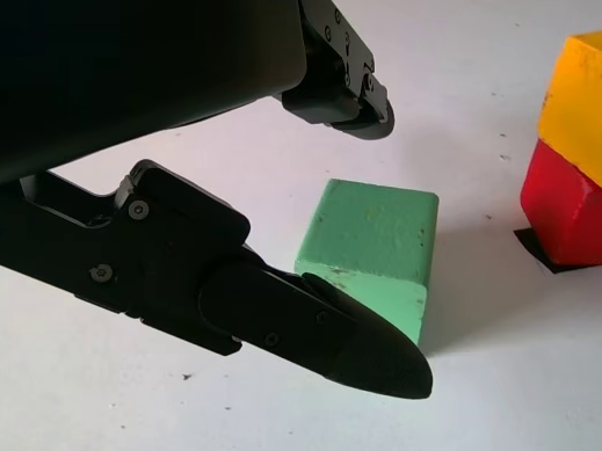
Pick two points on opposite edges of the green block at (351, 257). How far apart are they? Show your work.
Actual span ~ 4.5 cm
Edges: (300, 250), (431, 269)
Span in pixels = sqrt((431 - 300)**2 + (269 - 250)**2) = 132 px
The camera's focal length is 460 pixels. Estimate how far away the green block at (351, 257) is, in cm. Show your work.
Depth = focal length * actual span / span in pixels = 460 * 4.5 / 132 = 15.7 cm
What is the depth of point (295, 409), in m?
0.17
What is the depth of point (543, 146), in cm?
20.7
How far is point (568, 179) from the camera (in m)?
0.19
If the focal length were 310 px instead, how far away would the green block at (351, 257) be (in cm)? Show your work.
Depth = focal length * actual span / span in pixels = 310 * 4.5 / 132 = 10.6 cm
